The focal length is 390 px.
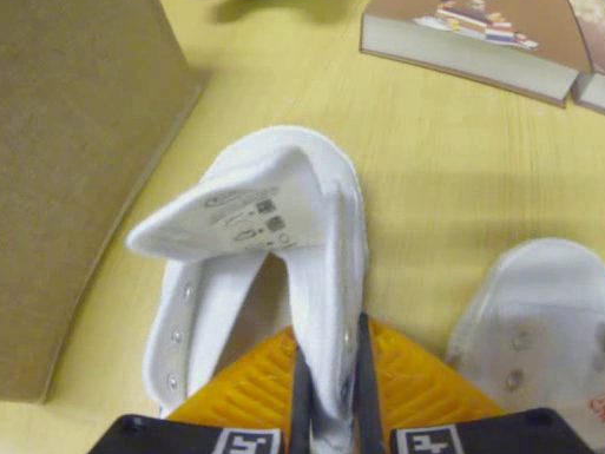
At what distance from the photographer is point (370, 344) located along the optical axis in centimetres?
12.8

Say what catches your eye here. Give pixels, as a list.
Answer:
- white shoe (271, 235)

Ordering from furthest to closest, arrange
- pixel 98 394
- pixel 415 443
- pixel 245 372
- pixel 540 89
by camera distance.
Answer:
pixel 540 89
pixel 98 394
pixel 245 372
pixel 415 443

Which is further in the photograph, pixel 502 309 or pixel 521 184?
pixel 521 184

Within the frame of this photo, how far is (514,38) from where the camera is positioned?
0.206m

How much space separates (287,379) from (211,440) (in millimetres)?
41

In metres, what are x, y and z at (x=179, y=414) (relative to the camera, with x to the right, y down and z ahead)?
(-0.033, 0.058, 0.089)

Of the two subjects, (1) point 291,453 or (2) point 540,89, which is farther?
(2) point 540,89

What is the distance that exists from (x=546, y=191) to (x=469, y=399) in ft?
0.555

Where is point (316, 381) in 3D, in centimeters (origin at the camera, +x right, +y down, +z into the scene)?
(0.3, 5.6, 11.4)

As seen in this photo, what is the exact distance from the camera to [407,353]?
12.0cm

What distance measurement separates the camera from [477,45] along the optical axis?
211 mm

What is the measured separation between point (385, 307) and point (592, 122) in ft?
0.719

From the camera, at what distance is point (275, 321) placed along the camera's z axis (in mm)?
176

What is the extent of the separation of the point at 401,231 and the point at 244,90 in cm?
15.2

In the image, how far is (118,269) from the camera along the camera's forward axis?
20.1cm

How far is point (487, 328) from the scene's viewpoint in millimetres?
146

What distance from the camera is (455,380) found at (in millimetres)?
100
